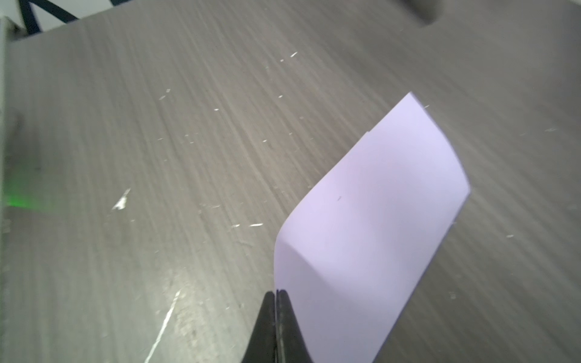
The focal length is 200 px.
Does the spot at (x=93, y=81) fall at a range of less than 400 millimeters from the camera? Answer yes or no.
yes
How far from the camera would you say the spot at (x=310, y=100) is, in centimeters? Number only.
22.5
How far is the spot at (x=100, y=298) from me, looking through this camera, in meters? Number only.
0.157
